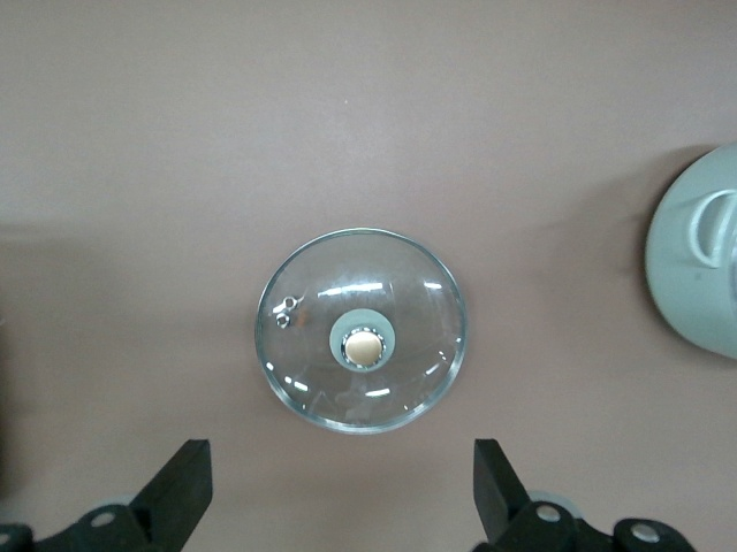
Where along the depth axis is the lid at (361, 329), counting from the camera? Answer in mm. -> 451
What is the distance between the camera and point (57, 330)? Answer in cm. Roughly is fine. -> 48
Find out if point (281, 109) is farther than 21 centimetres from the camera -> Yep.
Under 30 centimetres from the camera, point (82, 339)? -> Nope.
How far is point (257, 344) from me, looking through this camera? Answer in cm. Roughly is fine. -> 50
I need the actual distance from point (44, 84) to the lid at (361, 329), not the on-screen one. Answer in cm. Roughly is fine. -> 40
